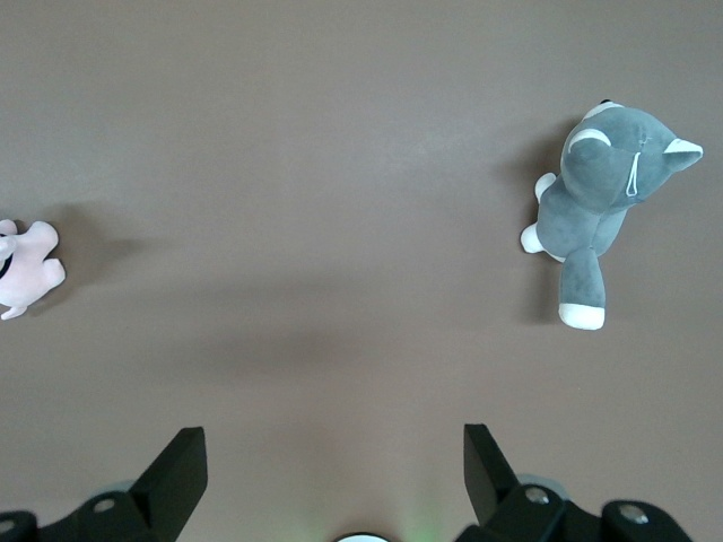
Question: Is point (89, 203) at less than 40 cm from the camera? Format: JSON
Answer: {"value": false}

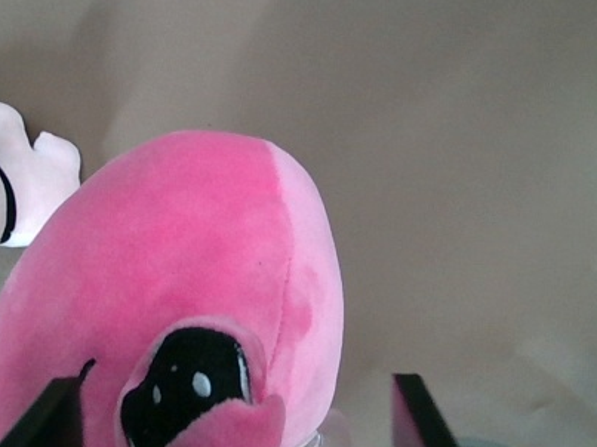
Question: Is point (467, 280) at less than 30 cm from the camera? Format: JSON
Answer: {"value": false}

